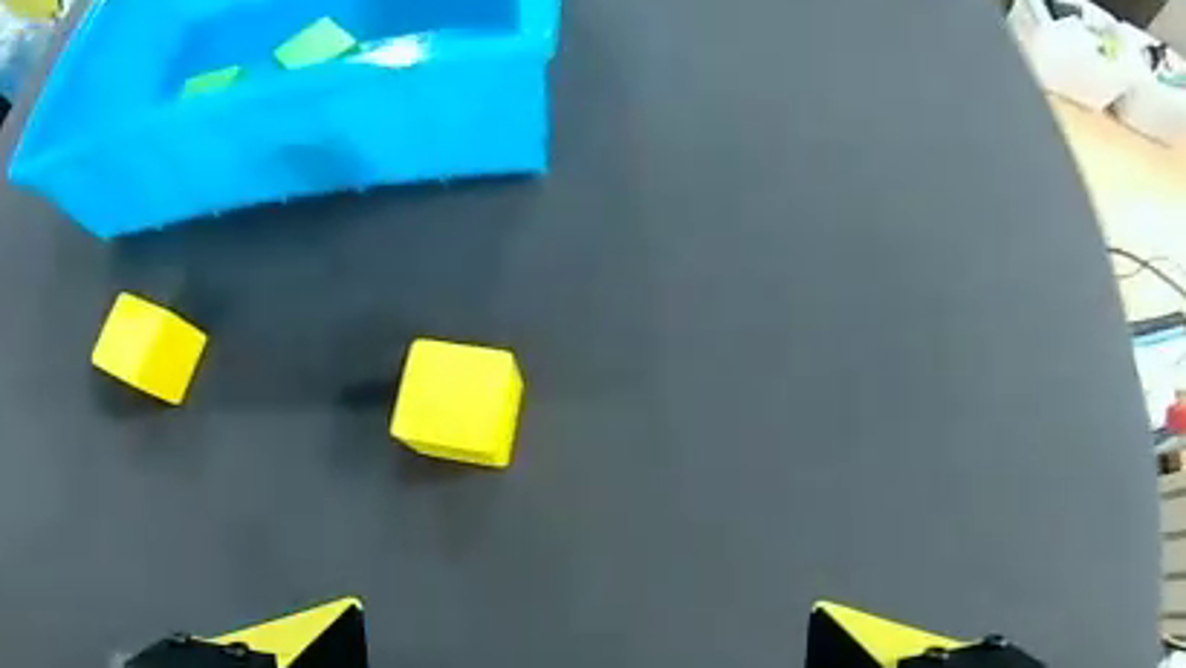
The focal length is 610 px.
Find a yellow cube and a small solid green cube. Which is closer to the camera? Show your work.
Yellow cube: at (461, 391), depth ≈ 17.0 cm
Small solid green cube: at (319, 41), depth ≈ 20.4 cm
Compare the depths: 17.0 < 20.4
Closer to the camera: yellow cube
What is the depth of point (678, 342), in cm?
20.7
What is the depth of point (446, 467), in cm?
19.6
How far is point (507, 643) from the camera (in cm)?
18.0
